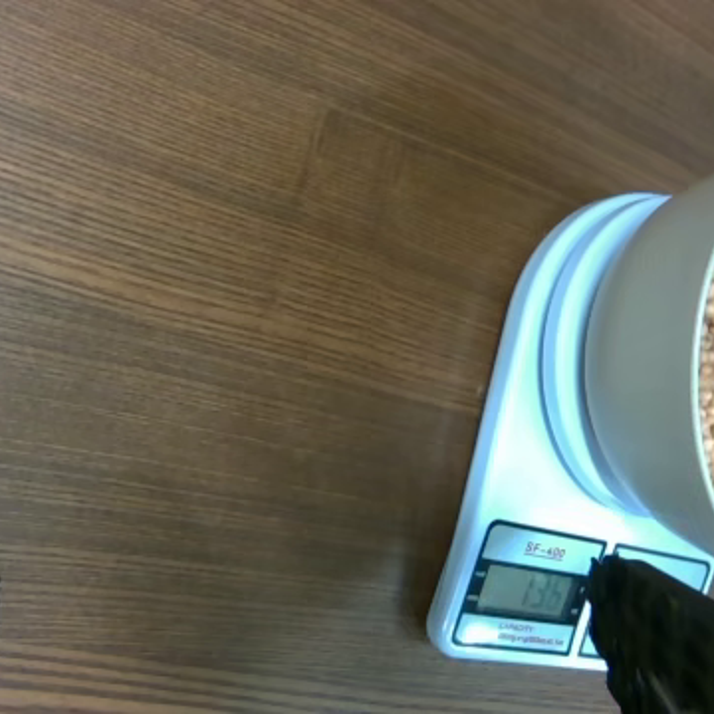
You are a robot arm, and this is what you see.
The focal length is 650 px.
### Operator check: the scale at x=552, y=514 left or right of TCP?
right

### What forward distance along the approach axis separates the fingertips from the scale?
0.142 meters

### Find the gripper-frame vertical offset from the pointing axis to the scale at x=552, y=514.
0.105 meters down

